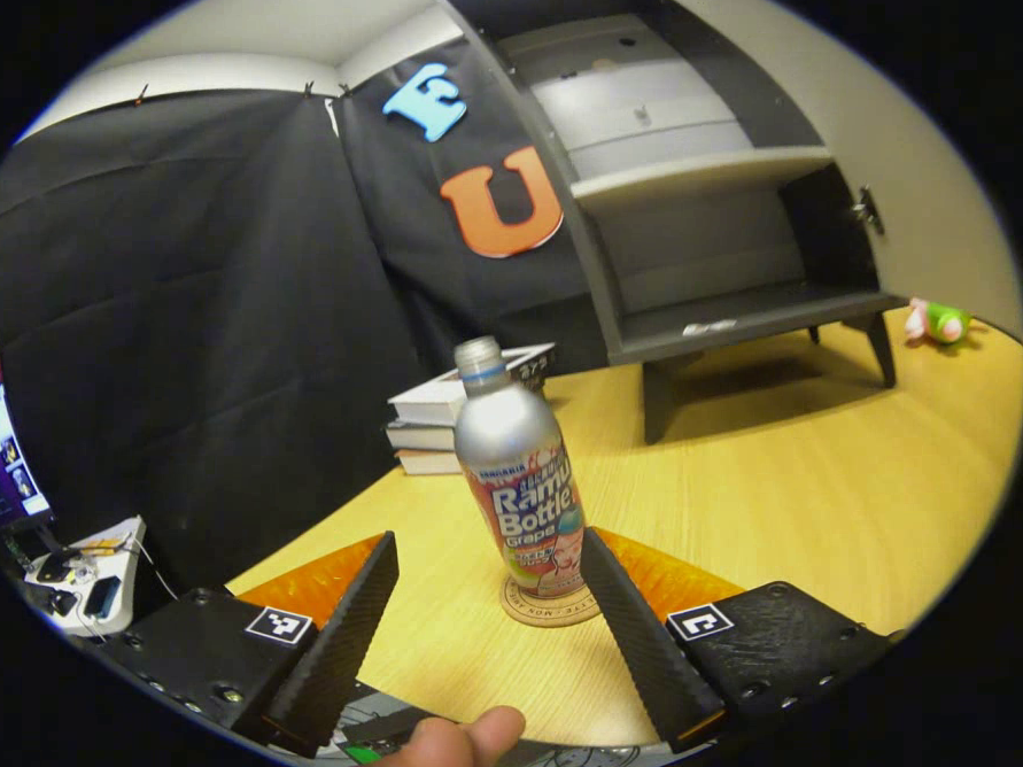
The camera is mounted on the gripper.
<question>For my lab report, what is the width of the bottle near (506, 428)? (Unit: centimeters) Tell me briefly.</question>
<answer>Close to 5.8 centimetres.</answer>
